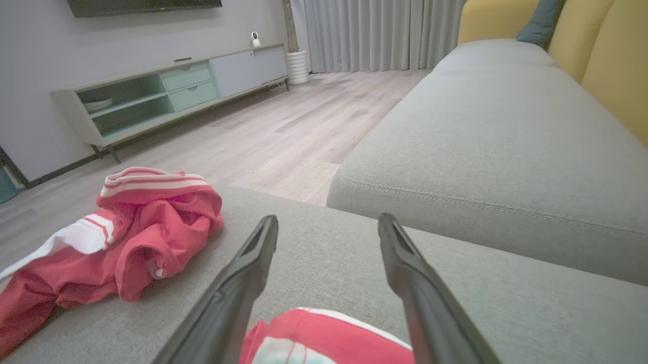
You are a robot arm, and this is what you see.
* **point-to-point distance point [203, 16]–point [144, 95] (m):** 1.06
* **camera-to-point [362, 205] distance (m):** 0.46
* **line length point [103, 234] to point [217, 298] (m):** 0.26
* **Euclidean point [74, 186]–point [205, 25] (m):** 1.80
